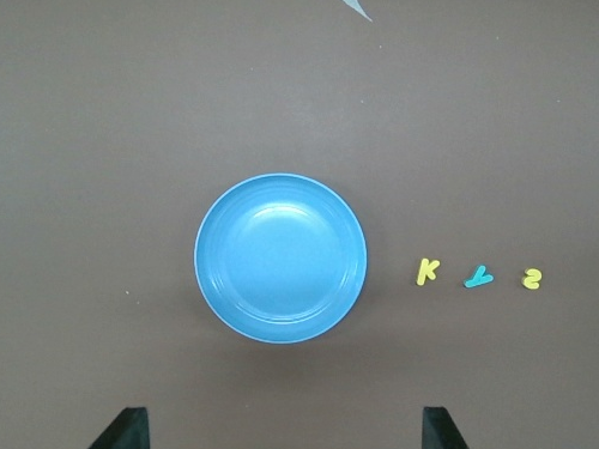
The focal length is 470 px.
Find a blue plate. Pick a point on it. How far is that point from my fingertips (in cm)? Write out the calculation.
Where the fingertips would meet: at (287, 417), depth: about 16.4 cm
Blue plate: at (279, 242), depth: about 54.9 cm
Ahead = object depth - fingertip depth = 54.9 - 16.4 = 38.5 cm
Right of the fingertips: about -3.3 cm
Down from the fingertips: about -6.2 cm
Total distance = sqrt(ahead^2 + right^2 + down^2) = sqrt(38.5^2 + (-3.3)^2 + (-6.2)^2) = 39.1 cm
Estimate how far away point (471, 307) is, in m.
0.57
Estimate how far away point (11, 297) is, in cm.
55.7
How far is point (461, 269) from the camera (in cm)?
56.0
